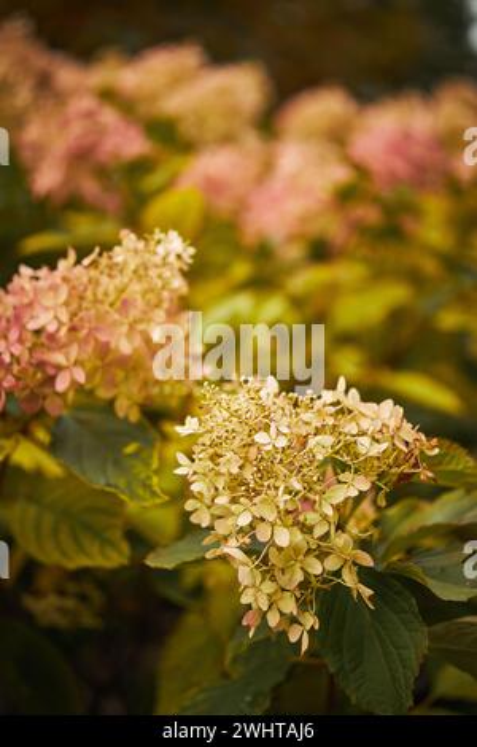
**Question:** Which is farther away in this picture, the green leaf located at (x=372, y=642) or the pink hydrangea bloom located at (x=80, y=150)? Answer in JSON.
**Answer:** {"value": "pink hydrangea bloom"}

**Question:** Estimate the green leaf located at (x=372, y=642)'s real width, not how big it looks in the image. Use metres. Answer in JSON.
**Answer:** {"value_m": 0.07}

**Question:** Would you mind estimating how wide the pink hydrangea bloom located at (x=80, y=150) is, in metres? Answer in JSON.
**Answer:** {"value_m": 0.15}

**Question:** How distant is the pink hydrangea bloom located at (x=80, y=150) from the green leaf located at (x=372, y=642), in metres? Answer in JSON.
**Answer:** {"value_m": 0.92}

